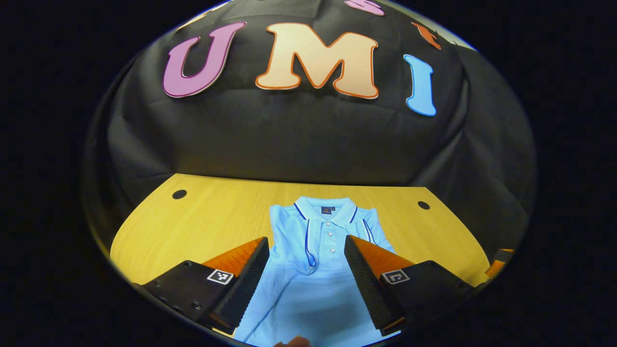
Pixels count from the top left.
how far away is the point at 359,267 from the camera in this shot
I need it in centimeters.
9.3 cm

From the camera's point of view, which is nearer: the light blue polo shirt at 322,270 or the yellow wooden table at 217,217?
The light blue polo shirt

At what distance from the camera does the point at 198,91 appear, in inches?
11.2 in

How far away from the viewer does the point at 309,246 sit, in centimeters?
27.1 cm

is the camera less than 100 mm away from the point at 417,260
No

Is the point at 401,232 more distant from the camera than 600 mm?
No

